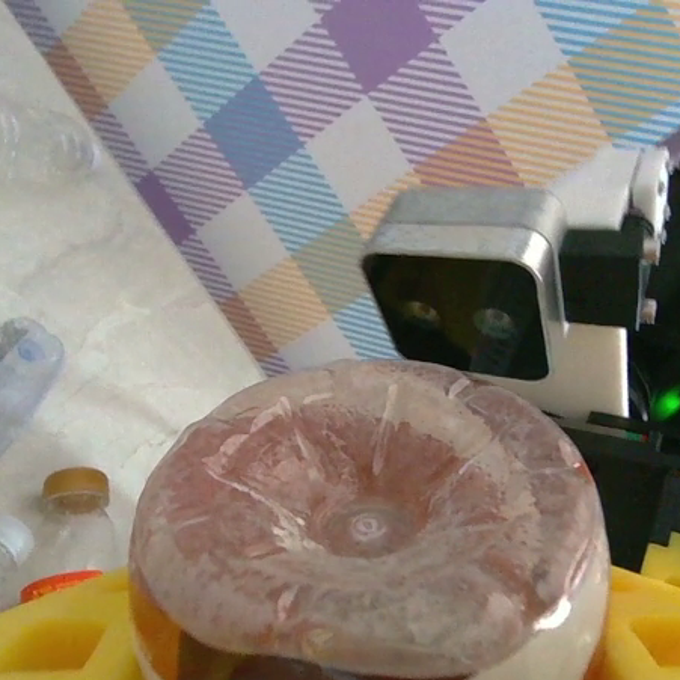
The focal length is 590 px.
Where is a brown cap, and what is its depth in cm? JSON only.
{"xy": [67, 481], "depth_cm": 37.8}
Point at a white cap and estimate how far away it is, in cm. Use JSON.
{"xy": [3, 528], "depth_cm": 32.6}
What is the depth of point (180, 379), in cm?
56.2
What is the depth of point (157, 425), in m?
0.511
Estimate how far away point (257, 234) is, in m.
0.701
